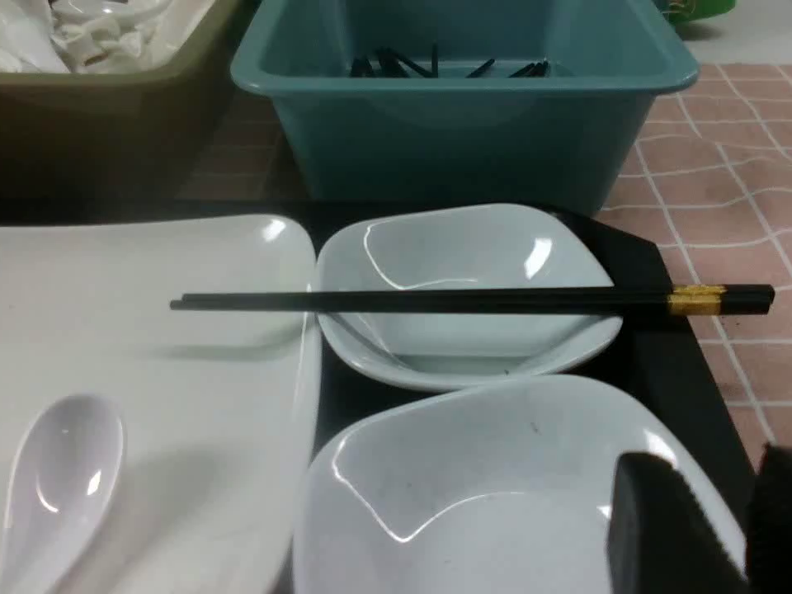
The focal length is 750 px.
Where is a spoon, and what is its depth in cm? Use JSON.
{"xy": [71, 450], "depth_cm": 29.3}
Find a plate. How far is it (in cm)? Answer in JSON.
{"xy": [38, 322], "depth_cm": 36.3}
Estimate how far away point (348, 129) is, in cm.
37.4
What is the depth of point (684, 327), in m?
0.336
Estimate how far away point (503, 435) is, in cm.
29.4
